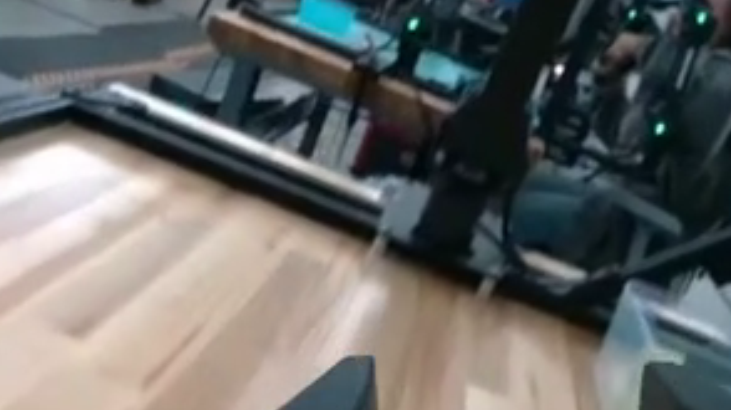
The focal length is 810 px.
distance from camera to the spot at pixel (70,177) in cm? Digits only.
66.9
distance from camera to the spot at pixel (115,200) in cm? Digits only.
65.9
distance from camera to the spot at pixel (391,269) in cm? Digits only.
72.8
